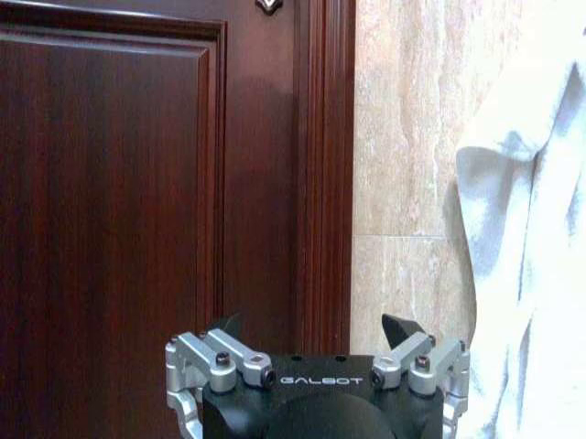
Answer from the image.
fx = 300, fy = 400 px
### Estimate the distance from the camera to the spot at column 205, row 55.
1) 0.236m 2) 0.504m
2

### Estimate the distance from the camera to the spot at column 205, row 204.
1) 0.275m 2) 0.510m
2

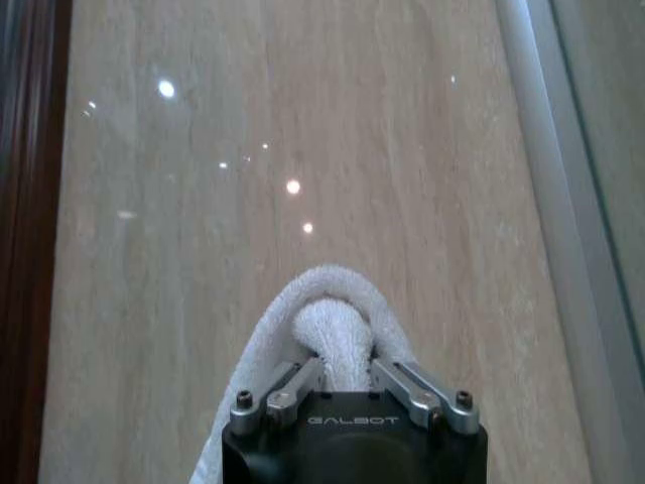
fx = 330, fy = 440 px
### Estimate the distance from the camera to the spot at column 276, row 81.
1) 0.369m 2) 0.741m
1

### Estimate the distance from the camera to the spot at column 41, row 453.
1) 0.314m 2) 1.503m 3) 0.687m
1

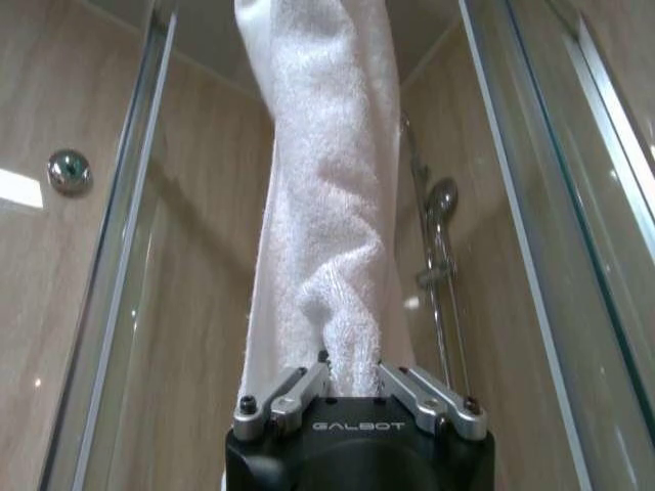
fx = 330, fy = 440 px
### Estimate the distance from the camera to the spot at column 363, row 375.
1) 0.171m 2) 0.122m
1

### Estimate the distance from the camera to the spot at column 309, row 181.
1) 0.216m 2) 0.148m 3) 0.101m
1

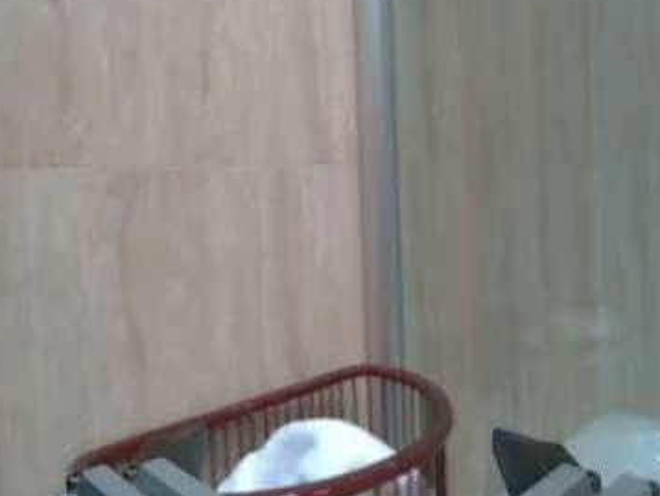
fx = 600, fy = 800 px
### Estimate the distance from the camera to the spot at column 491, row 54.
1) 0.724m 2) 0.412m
1

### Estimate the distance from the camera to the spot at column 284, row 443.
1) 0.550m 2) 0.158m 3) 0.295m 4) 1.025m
1

